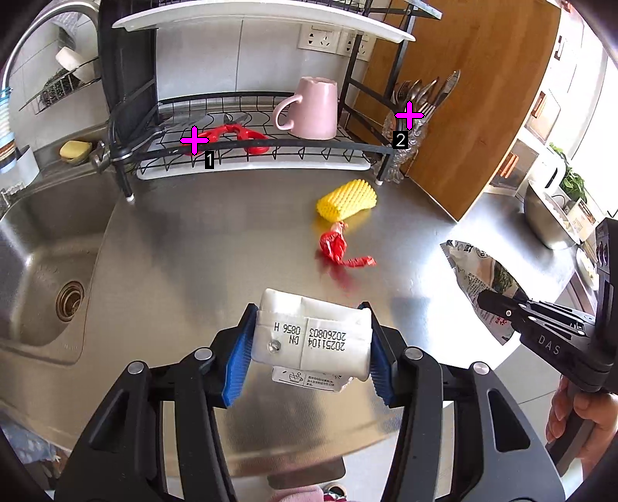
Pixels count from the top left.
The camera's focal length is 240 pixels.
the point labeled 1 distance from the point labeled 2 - 13.0 in.
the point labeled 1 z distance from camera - 11.8 in.
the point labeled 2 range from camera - 12.0 in.
